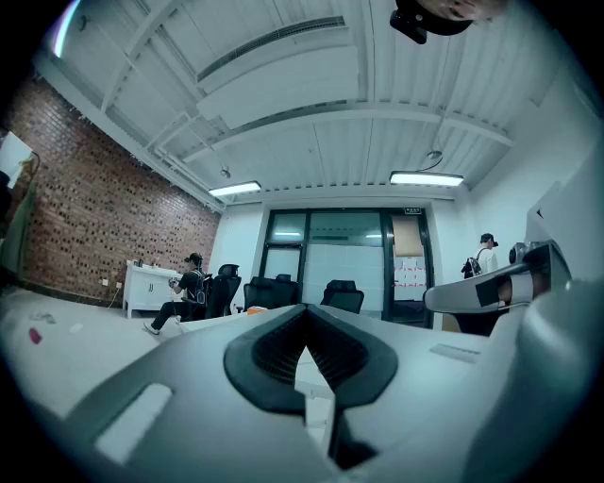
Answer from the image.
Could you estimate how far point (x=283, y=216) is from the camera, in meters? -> Around 3.286 meters.
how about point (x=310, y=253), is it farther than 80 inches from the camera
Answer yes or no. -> yes
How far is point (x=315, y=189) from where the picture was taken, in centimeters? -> Depth: 279.2 centimeters.
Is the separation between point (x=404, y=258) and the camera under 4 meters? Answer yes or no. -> yes
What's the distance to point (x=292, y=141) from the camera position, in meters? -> Roughly 1.817 meters from the viewpoint.
